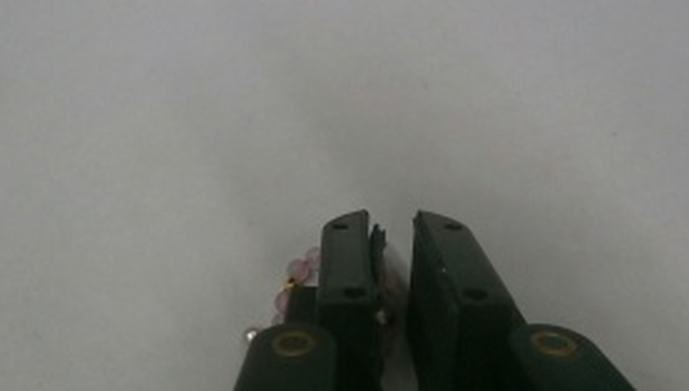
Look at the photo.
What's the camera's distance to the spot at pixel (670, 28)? Its depth is about 150 mm.
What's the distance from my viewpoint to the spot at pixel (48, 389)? 100 mm.
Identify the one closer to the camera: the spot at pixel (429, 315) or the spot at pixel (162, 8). The nearer one is the spot at pixel (429, 315).
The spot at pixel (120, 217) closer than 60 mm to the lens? no
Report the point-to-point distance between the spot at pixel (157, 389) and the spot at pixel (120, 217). It comes to 38 mm.
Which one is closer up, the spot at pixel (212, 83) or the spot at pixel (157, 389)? It's the spot at pixel (157, 389).
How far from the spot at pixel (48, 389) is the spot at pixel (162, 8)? 98 mm
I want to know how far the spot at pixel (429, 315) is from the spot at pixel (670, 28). About 121 mm apart.
